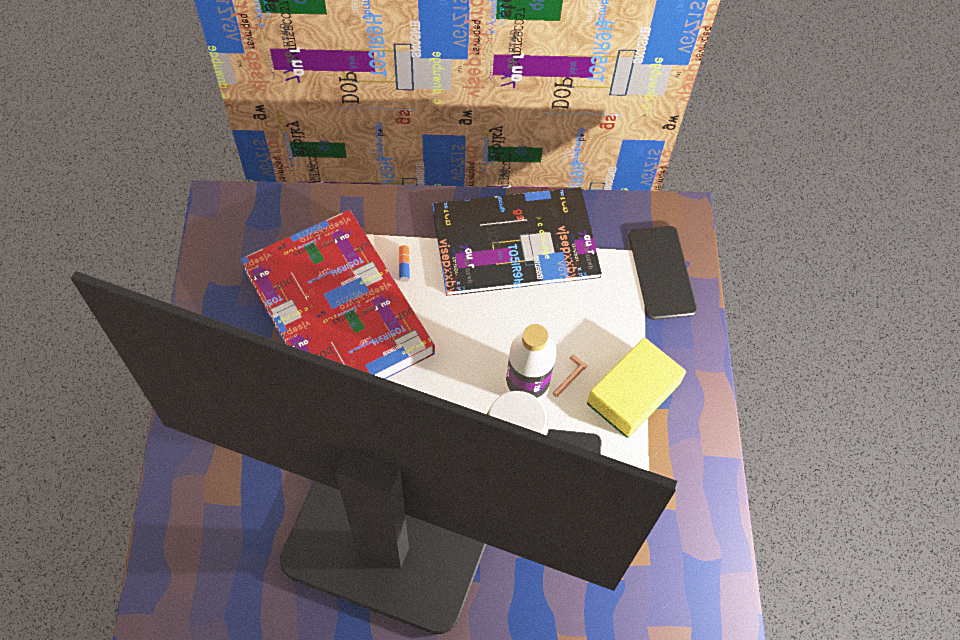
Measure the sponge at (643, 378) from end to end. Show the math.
Actual size ≈ 11.3 cm
Opposite edges: (605, 418), (666, 355)
Size in pixels = √((666 - 605)² + (418 - 355)²) = 88 px
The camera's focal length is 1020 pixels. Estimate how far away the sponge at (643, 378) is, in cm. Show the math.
Distance from the camera = focal length × actual size / size in pixels = 1020 × 11.3 / 88 = 131.0 cm
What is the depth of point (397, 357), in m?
1.282
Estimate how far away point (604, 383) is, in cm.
126.1
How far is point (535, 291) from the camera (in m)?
1.366
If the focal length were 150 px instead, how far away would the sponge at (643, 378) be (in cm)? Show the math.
Distance from the camera = focal length × actual size / size in pixels = 150 × 11.3 / 88 = 19.3 cm
